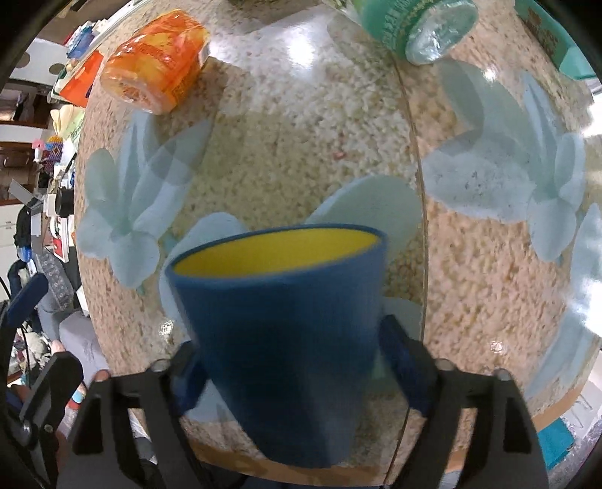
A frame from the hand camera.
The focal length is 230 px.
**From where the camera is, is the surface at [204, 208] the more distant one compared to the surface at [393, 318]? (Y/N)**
Y

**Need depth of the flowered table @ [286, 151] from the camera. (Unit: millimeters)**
~123 millimetres

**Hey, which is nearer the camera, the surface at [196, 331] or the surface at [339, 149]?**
The surface at [196, 331]

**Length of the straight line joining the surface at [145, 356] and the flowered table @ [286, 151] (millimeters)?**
~224 millimetres

